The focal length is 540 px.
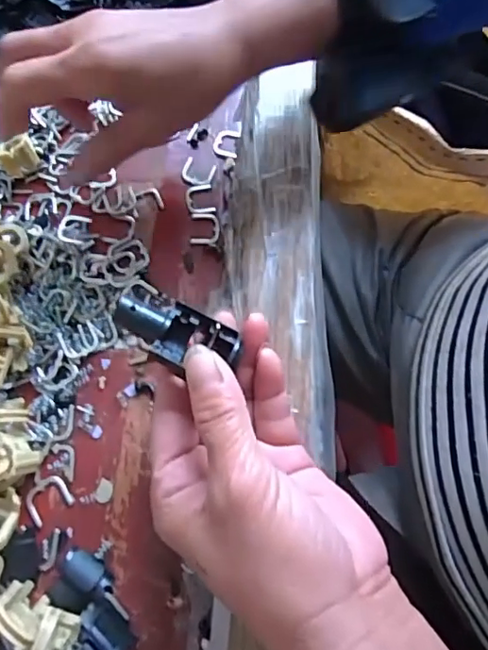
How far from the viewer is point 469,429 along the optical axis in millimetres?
281

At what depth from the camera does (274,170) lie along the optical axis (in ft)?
0.992

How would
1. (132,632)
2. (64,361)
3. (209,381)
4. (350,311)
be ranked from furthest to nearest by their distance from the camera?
(350,311)
(64,361)
(132,632)
(209,381)

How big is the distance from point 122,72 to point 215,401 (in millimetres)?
143

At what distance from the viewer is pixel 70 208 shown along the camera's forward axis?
306 millimetres

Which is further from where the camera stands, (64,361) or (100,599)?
(64,361)

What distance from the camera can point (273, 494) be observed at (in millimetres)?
190

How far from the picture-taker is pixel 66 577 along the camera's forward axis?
10.03 inches

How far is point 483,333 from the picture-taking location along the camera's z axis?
0.930ft

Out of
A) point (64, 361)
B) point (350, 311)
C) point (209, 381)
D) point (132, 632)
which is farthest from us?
point (350, 311)

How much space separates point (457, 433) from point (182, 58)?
224 mm

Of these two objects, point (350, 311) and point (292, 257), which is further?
point (350, 311)

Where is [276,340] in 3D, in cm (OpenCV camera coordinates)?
(1.5, 0.4, 27.5)

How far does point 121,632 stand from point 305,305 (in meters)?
0.163

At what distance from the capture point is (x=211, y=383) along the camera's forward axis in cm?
20.4

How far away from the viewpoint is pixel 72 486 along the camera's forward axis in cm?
26.7

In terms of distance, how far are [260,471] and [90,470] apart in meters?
0.112

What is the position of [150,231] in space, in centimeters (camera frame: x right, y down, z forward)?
(-5.5, -5.7, 30.8)

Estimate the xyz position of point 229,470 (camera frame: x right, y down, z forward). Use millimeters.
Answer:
(-6, 45, 190)

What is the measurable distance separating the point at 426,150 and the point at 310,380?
196 mm

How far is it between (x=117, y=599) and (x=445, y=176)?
325 mm

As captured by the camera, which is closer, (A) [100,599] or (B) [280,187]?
(A) [100,599]

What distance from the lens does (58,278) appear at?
0.289 metres
